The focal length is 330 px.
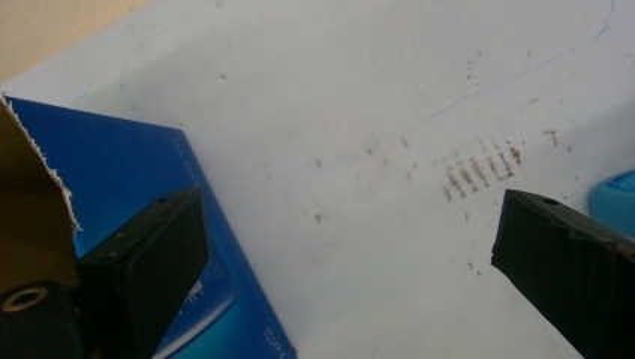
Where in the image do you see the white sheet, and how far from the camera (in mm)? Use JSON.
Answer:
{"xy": [337, 112], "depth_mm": 292}

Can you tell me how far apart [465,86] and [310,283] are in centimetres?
22.6

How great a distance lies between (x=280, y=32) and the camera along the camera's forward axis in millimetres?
291

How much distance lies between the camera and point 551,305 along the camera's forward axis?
74mm

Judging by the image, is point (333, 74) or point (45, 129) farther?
point (333, 74)

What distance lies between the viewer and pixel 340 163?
0.296 meters

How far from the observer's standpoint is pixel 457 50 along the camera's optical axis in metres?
0.277

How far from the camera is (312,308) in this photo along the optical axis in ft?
1.020

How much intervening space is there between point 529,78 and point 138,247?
0.316 metres

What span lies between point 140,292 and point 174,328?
0.139m

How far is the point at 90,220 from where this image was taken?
0.515ft

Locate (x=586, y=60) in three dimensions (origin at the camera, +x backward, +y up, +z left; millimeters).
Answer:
(-268, 100, -223)

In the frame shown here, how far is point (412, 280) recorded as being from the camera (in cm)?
29.9

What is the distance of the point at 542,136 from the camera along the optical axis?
0.277 metres

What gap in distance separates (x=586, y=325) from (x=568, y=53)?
29.0 centimetres

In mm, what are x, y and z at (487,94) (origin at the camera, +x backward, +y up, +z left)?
(-278, 73, -146)

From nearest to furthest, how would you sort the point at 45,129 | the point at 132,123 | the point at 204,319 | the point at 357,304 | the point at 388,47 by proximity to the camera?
1. the point at 45,129
2. the point at 204,319
3. the point at 132,123
4. the point at 388,47
5. the point at 357,304

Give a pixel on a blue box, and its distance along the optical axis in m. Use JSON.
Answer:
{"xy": [128, 163], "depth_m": 0.206}

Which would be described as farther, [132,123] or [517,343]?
[517,343]
